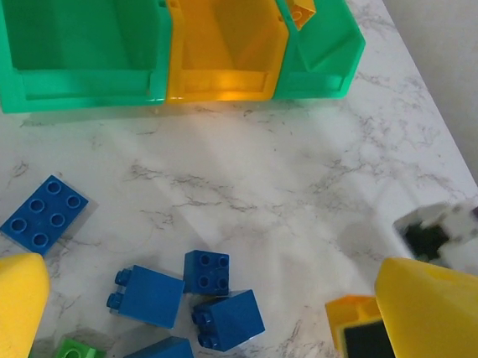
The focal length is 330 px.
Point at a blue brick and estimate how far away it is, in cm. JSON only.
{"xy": [44, 216], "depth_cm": 21.5}
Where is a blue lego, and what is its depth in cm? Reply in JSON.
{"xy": [151, 298], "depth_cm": 21.6}
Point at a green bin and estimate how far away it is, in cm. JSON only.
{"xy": [80, 38], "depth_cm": 29.5}
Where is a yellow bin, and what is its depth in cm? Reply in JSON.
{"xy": [229, 28], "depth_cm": 36.7}
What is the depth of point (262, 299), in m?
0.29
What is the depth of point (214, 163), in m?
0.32
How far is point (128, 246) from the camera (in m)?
0.25
